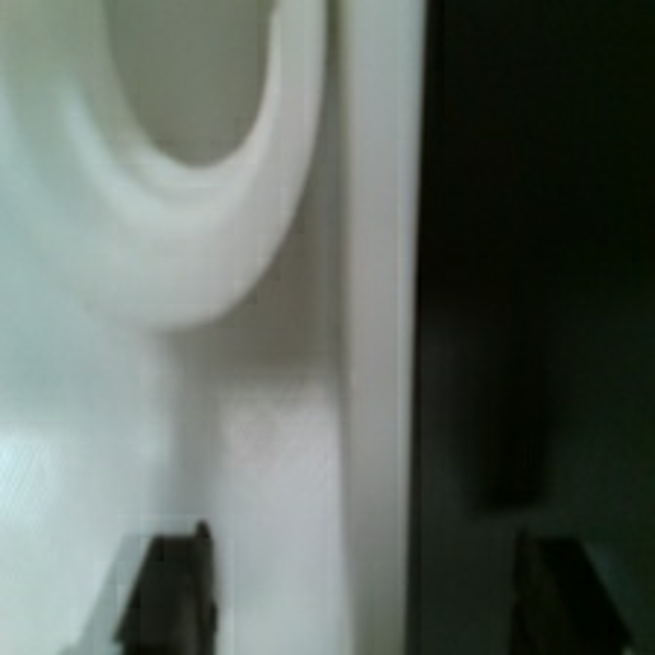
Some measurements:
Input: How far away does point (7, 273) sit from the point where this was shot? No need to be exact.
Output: 78 mm.
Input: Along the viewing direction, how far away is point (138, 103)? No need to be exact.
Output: 73 mm.
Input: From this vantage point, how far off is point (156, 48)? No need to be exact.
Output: 71 mm.
